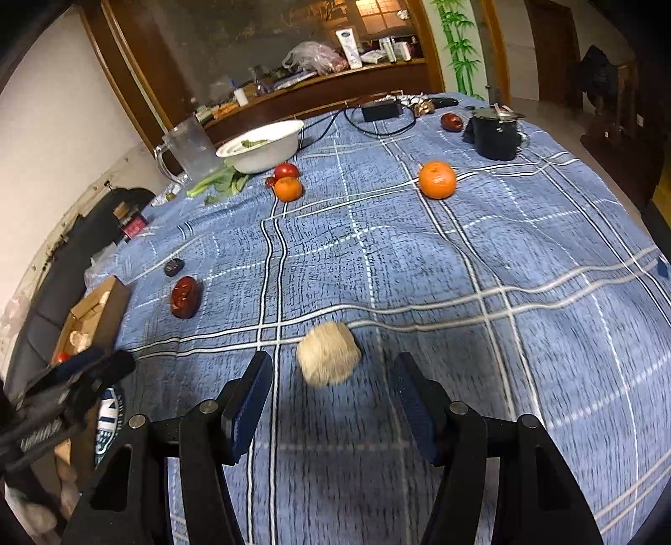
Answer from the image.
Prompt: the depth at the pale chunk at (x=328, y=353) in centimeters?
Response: 12.6

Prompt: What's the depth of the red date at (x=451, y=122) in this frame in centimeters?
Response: 28.7

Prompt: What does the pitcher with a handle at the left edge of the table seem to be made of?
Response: Clear glass or plastic

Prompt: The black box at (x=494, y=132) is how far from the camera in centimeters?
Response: 20.4

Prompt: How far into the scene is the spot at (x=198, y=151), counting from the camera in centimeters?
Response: 39.8

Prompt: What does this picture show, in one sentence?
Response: A black two-fingered gripper reaches over a table covered in a blue cloth with white lines, with a pale chunk between its fingers and fruit and kitchen items scattered around.

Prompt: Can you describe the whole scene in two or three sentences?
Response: A table indoors is covered with a blue cloth patterned with white lines, and it holds a pale chunk, orange and red round fruits, wrinkled reddish-brown dates, a white bowl, leafy greens, a clear pitcher, a dark lidded pot or mug and a black adapter with a cable. Two black gripper fingers come in from the bottom, and an open cardboard box sits at the left. Behind the table are a wood-framed mirror with a cluttered shelf, a panel with a green bamboo design and a doorway.

